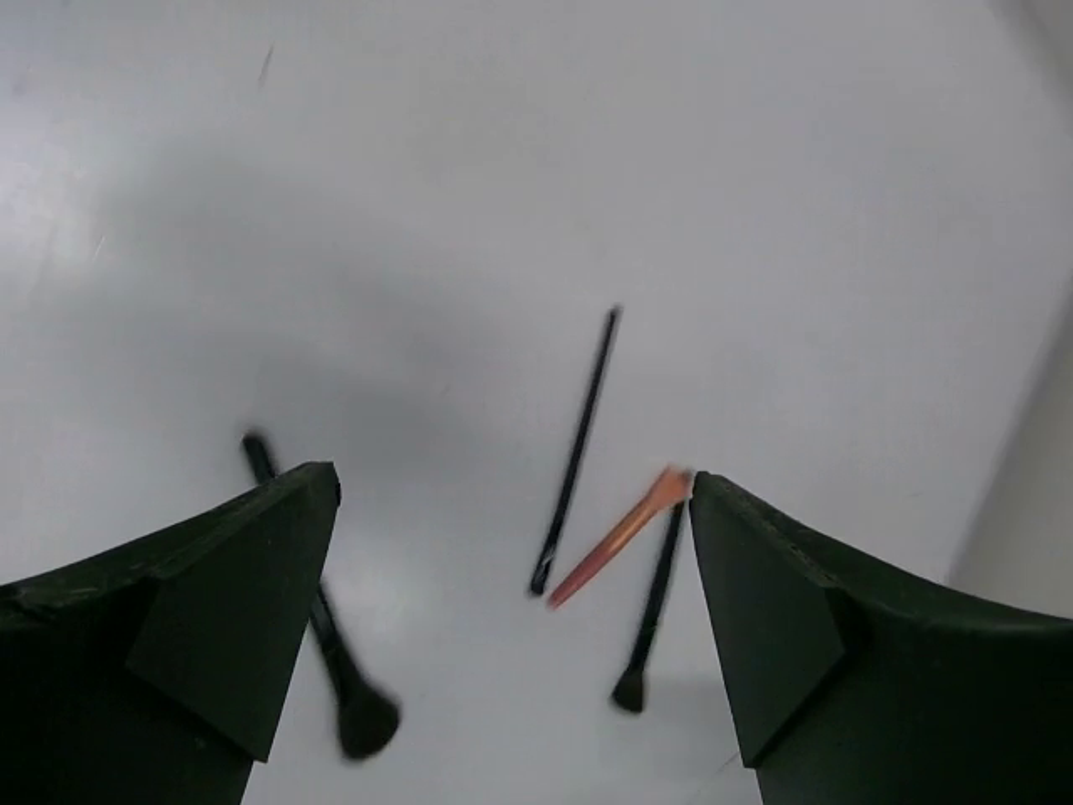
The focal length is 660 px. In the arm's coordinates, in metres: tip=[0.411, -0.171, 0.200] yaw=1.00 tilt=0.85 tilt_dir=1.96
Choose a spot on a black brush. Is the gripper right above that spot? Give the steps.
Black brush: pixel (321, 626)
Spot straight below the gripper: (307, 371)
Offset right in the picture: about -0.003 m
Offset up in the picture: about -0.125 m
Picture right, in the arm's axes = (cos(yaw), sin(yaw)) = (cos(1.00), sin(1.00)) = (0.540, 0.841)
Picture up, in the arm's axes = (-sin(yaw), cos(yaw)) = (-0.841, 0.540)
Move = offset right * picture right + offset up * picture up = -0.003 * (0.540, 0.841) + (-0.125) * (-0.841, 0.540) = (0.104, -0.070) m
Goal = tip + move = (0.411, -0.171) + (0.104, -0.070) = (0.515, -0.241) m
Distance to move = sqrt(0.104^2 + (-0.070)^2) = 0.125 m
Lined up (within 0.02 m)? 0.125 >= 0.02, so no
